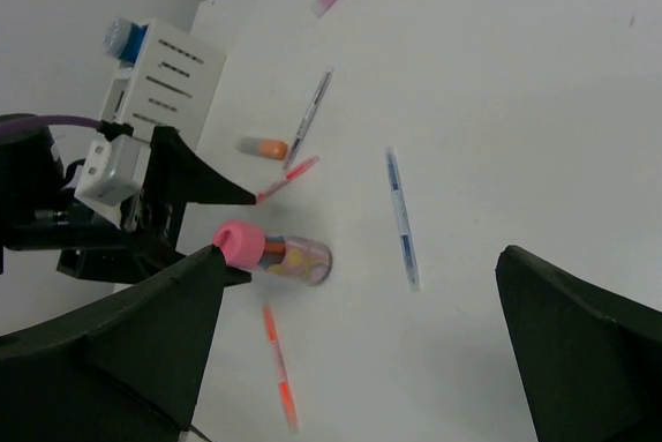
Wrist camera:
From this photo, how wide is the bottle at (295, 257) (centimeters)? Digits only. 3.5
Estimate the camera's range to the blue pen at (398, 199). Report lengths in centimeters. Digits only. 45.4
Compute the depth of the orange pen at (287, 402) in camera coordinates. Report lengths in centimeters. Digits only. 48.1
